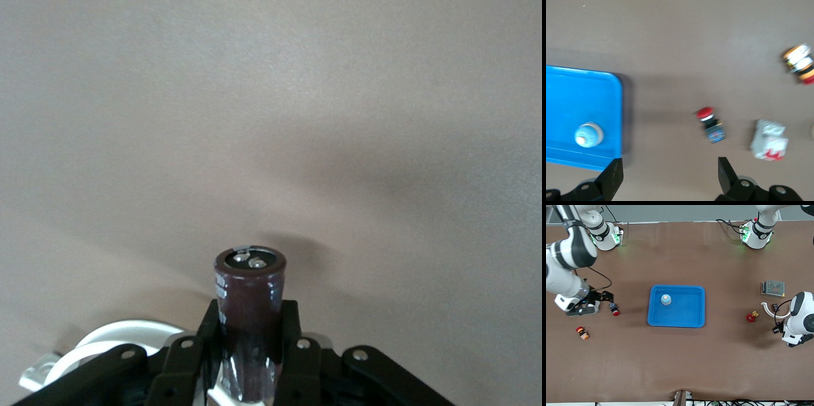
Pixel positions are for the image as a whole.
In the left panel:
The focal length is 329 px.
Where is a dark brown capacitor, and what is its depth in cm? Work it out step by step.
Position in the image: (248, 318)
Edge pixels: (220, 323), (279, 325)
Size in pixels = √((279 - 220)² + (325 - 323)²) = 59 px
Real size ≈ 2.4 cm
Distance from the camera = focal length · real size / size in pixels = 329 · 2.4 / 59 = 13.4 cm
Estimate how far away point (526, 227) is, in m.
0.149
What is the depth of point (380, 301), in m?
0.174
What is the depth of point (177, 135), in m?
0.176
